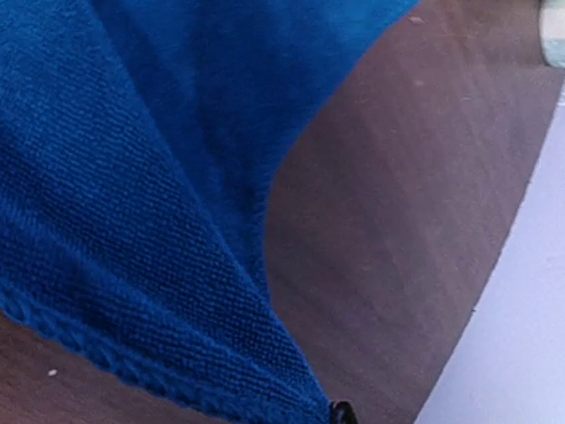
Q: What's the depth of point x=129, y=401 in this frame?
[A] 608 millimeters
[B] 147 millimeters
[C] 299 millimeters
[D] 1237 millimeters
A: B
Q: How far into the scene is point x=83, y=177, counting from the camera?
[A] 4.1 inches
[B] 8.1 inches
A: A
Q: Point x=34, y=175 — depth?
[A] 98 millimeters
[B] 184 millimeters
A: A
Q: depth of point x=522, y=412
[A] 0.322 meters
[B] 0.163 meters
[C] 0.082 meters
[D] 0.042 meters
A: A
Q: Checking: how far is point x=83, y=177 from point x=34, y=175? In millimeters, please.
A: 13 millimeters
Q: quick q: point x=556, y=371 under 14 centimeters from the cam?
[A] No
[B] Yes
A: A
